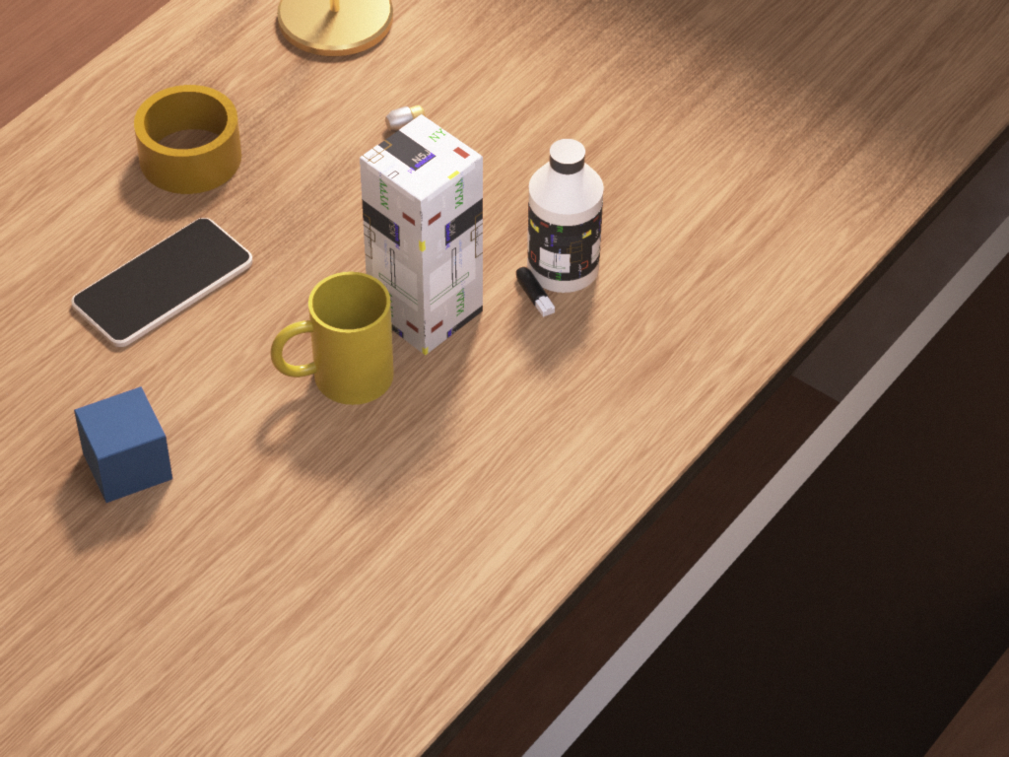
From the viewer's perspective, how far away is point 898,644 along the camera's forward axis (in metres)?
2.25

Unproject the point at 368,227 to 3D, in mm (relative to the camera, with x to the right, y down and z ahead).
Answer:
(-114, -126, 2004)

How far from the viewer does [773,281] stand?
2120mm

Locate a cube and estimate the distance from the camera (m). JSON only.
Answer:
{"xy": [123, 444], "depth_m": 1.922}

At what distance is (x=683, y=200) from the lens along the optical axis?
2.18 m

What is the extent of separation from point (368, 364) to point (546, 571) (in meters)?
0.23

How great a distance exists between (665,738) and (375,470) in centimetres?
36.4

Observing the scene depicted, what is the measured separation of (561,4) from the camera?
2.36m

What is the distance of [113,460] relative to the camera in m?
1.92

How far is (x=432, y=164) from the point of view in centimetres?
194.3

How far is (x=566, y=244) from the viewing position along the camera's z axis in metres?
2.06

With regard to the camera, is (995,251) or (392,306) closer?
(995,251)

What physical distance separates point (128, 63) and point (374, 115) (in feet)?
0.82

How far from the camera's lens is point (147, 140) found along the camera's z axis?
85.08 inches

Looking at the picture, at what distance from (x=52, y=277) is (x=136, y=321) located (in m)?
0.10

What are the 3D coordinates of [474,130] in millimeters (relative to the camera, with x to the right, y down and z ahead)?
(-28, -232, 2241)

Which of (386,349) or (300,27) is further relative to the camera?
(300,27)
